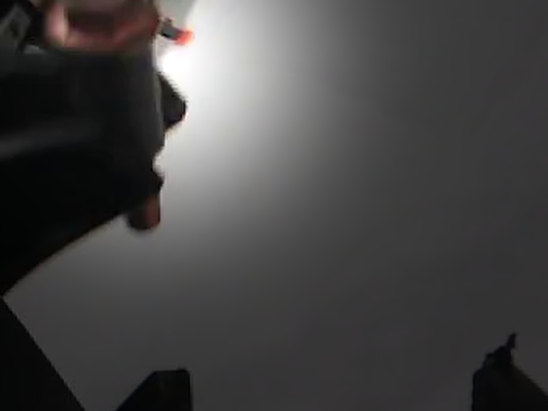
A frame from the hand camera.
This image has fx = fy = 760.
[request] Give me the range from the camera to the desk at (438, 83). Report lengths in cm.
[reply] 50
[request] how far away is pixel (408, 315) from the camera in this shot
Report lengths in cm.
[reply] 44
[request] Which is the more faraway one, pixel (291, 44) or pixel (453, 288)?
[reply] pixel (291, 44)
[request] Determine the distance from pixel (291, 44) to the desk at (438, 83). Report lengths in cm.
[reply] 16
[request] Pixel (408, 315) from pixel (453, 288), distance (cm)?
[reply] 3
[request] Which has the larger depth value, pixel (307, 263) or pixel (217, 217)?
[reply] pixel (217, 217)
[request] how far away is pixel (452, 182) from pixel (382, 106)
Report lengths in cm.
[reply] 9
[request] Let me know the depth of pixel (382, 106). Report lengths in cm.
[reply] 53
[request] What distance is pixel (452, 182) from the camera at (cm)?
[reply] 46
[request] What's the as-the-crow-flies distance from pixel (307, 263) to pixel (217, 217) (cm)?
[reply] 11
